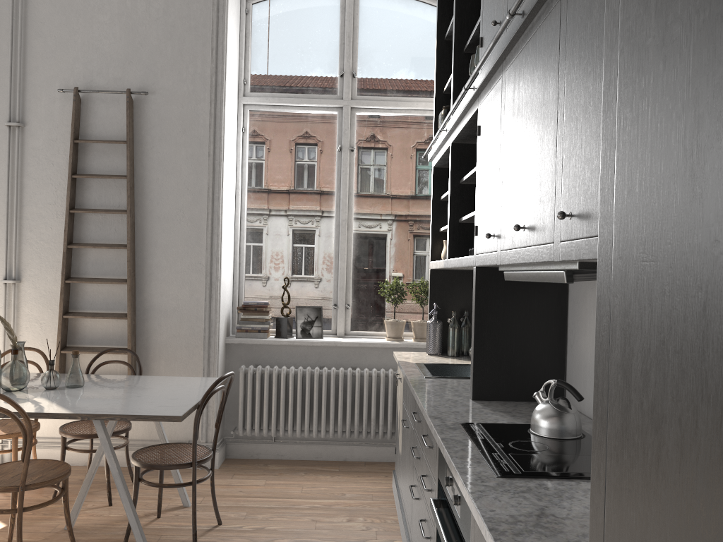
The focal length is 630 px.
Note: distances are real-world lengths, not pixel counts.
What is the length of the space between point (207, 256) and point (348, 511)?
2062 mm

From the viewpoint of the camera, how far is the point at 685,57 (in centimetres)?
63

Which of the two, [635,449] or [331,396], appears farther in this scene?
[331,396]

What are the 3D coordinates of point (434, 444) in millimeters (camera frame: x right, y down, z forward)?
(279, 642, 2394)

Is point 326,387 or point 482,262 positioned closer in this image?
point 482,262

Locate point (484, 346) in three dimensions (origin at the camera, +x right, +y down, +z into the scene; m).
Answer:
(0.53, 0.30, 2.71)

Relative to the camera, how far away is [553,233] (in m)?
1.67

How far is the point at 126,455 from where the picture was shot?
4238 mm

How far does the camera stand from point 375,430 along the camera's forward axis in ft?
15.7

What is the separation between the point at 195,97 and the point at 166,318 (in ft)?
5.44

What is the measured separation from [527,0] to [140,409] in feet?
8.20

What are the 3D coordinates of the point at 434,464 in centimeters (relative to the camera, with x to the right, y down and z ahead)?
(28, 72, 238)

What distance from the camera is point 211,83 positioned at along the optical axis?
4.63 m

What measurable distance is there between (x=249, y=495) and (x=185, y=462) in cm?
92

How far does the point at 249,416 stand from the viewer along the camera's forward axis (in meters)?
4.77

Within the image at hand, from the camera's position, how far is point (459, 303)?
431 centimetres

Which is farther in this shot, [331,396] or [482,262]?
[331,396]

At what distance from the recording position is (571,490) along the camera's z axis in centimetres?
159

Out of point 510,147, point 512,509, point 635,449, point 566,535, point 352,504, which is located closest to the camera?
point 635,449

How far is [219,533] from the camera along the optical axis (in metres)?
3.53

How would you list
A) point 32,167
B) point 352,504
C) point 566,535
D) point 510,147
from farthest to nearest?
point 32,167 > point 352,504 > point 510,147 > point 566,535

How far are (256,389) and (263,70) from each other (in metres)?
2.59

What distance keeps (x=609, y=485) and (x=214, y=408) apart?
165 inches
